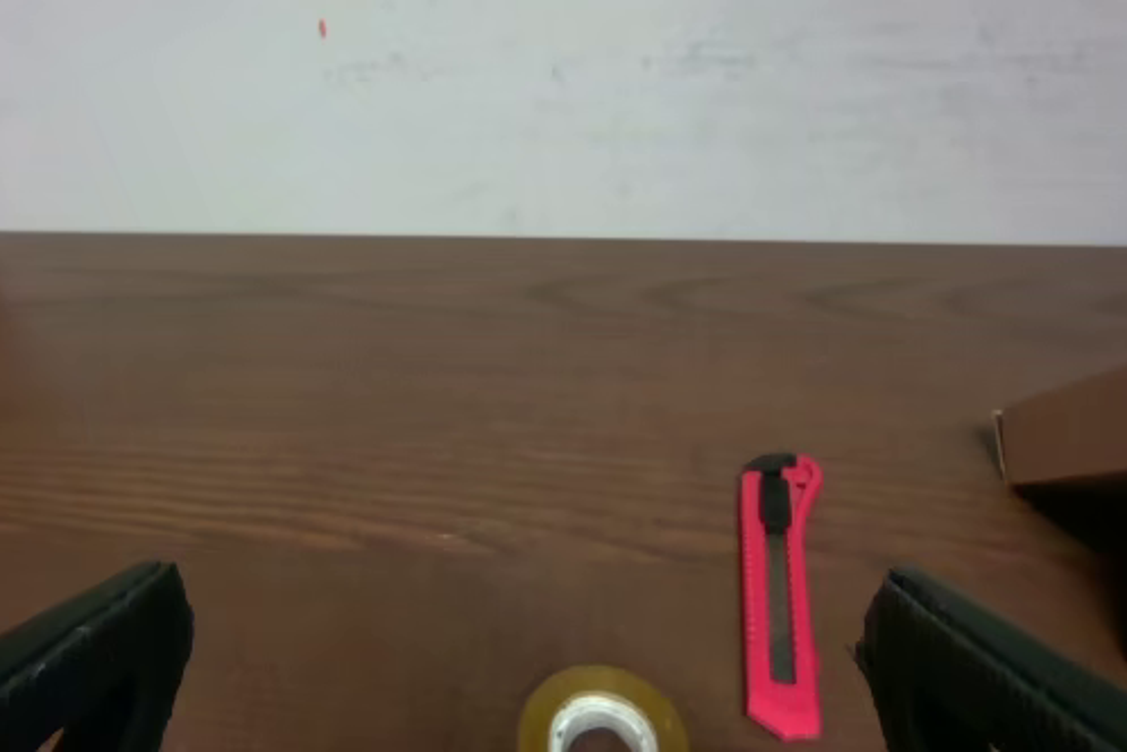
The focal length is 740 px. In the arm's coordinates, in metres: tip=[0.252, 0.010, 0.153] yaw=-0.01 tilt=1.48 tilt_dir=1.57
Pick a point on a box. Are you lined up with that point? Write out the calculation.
Box: pixel (1116, 445)
Where the gripper would land if it went straight down: below the picture
Gap right in the picture ≈ 0.227 m
Gap up in the picture ≈ 0.157 m
Picture right, in the arm's axes = (cos(yaw), sin(yaw)) = (cos(-0.01), sin(-0.01)) = (1.000, -0.010)
Picture up, in the arm's axes = (-sin(yaw), cos(yaw)) = (0.010, 1.000)
Move = gap right × picture right + gap up × picture up = 0.227 × (1.000, -0.010) + 0.157 × (0.010, 1.000) = (0.229, 0.155) m
Target = tip + move = (0.252, 0.010) + (0.229, 0.155) = (0.481, 0.165) m
Distance to move = √(0.229² + 0.155²) = 0.277 m
Lined up (within 0.02 m)? 0.277 ≥ 0.02, so no
